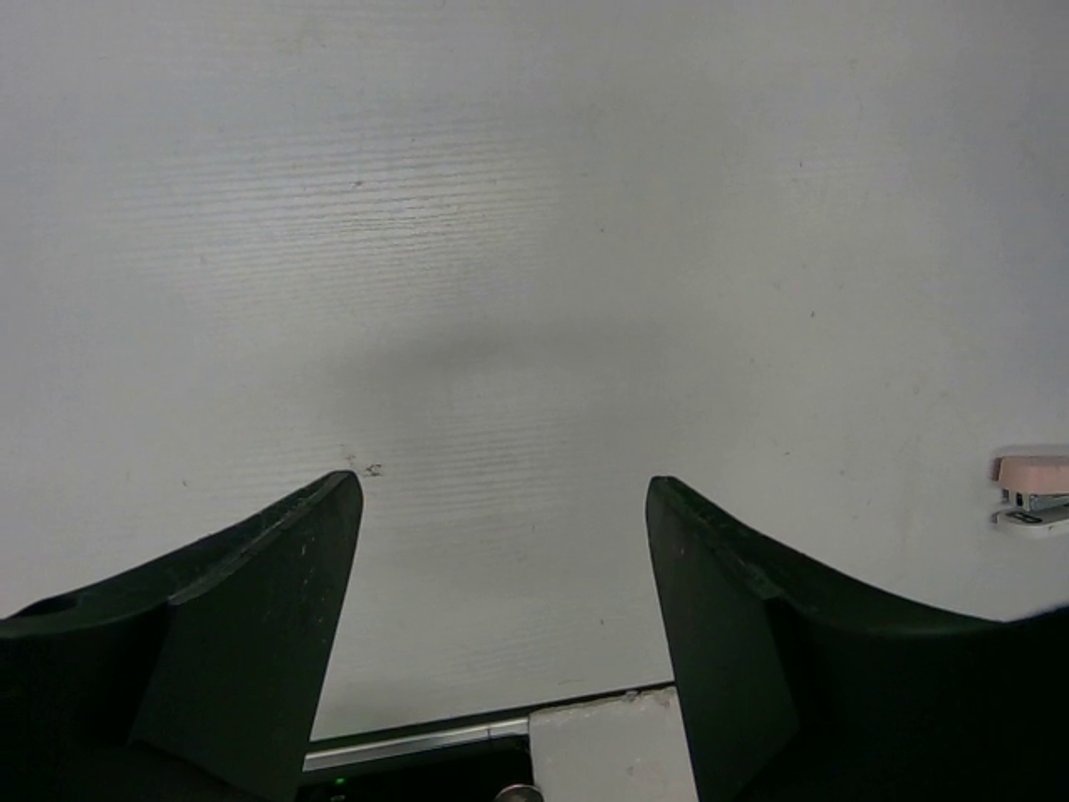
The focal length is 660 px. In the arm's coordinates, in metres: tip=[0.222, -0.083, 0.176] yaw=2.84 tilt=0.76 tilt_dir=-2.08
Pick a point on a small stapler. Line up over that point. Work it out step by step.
Small stapler: pixel (1033, 483)
Spot straight below the gripper: (450, 399)
Error right in the image ~ 0.309 m
Error up in the image ~ -0.046 m
Image right, in the arm's axes = (cos(yaw), sin(yaw)) = (cos(2.84), sin(2.84)) = (-0.955, 0.297)
Image up, in the arm's axes = (-sin(yaw), cos(yaw)) = (-0.297, -0.955)
Move = error right * image right + error up * image up = 0.309 * (-0.955, 0.297) + (-0.046) * (-0.297, -0.955) = (-0.281, 0.136) m
New position = tip + move = (0.222, -0.083) + (-0.281, 0.136) = (-0.059, 0.053) m
Length of the move = sqrt((-0.281)**2 + 0.136**2) = 0.312 m
Lined up already (within 0.02 m)? 0.312 >= 0.02, so no
